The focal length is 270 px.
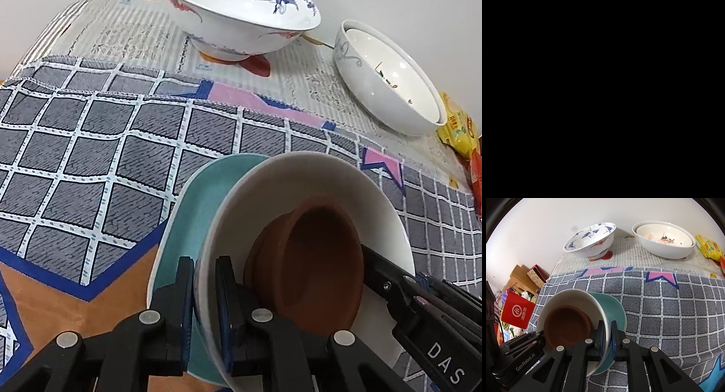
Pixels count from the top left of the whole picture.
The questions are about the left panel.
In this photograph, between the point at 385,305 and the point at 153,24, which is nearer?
the point at 385,305

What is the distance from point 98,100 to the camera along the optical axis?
19.0cm

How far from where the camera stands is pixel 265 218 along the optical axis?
132 mm

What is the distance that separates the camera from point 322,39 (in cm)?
36.5

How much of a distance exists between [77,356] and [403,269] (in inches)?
6.30

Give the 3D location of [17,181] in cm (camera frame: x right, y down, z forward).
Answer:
(-15.8, -1.1, 14.2)

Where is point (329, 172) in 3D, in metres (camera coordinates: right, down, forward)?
(0.047, -0.012, 0.136)

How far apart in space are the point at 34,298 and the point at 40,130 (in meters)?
0.13

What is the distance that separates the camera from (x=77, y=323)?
0.395 ft

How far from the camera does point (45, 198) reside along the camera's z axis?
14.2 cm

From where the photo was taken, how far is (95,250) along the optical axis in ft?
0.46

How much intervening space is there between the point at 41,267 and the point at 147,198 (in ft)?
0.27

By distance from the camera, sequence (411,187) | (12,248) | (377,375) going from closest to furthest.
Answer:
1. (377,375)
2. (12,248)
3. (411,187)

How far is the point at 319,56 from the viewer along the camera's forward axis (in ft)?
1.13

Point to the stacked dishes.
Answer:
[299,232]

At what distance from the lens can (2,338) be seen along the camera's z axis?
0.307 ft

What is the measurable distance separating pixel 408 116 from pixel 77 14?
0.42 m

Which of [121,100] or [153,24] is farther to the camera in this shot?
[153,24]
